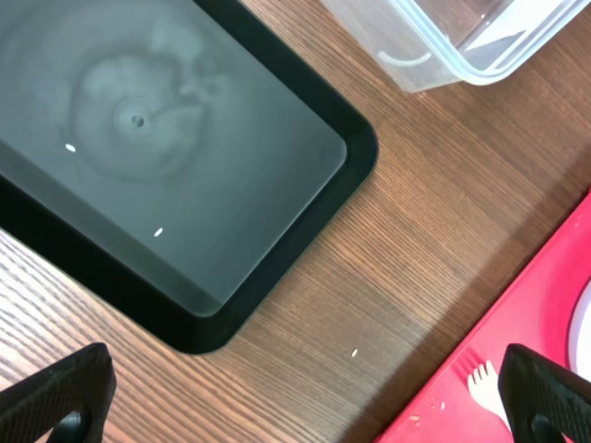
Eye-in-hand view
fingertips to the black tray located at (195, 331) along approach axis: 145 mm
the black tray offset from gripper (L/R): 79 mm to the left
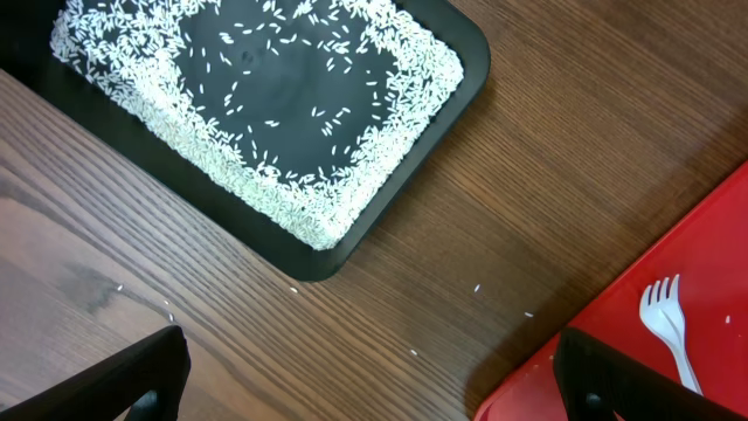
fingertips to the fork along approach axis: 137 mm
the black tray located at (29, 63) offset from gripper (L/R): 231 mm to the left
